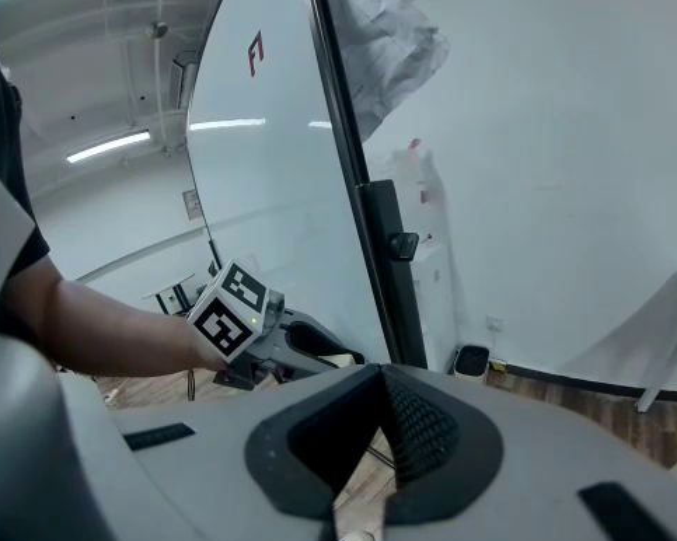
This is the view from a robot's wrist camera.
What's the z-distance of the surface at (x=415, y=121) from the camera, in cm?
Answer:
86.3 centimetres.
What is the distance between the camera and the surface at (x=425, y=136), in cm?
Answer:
86.0 centimetres.
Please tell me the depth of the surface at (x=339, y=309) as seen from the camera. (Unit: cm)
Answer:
29.2 centimetres.
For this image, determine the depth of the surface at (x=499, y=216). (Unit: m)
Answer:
0.739 metres.
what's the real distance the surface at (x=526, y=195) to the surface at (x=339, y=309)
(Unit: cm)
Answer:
89.0 centimetres.
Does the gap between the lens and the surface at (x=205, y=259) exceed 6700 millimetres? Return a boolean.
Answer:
False
